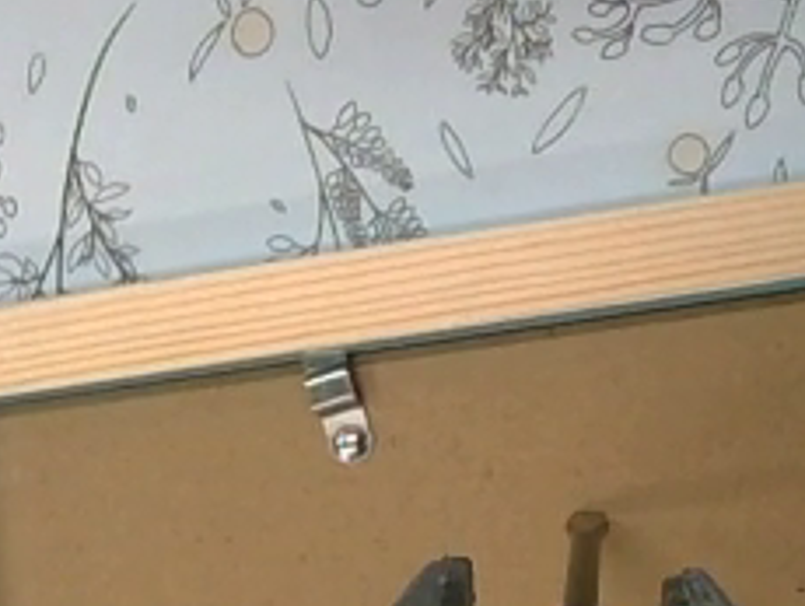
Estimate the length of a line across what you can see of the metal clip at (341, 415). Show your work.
Real size ~ 1.8 cm
Opposite edges: (319, 355), (358, 460)
Apparent size = sqrt((358 - 319)**2 + (460 - 355)**2) = 112 px
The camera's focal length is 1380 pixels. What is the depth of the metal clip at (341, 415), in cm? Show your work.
Distance = focal length * real size / apparent size = 1380 * 1.8 / 112 = 22.2 cm
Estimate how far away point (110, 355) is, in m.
0.224
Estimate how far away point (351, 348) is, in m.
0.223
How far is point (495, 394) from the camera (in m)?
0.224
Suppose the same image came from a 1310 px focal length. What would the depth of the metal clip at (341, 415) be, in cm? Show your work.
Distance = focal length * real size / apparent size = 1310 * 1.8 / 112 = 21.1 cm
